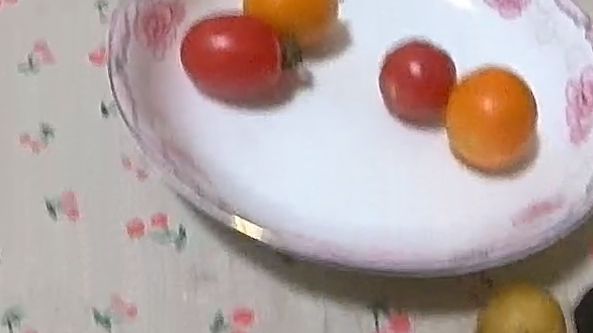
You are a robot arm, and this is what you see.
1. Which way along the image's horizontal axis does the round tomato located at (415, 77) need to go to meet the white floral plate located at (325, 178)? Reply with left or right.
left
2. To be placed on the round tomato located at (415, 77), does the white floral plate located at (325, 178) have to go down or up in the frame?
up
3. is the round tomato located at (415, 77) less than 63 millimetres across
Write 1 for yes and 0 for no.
1
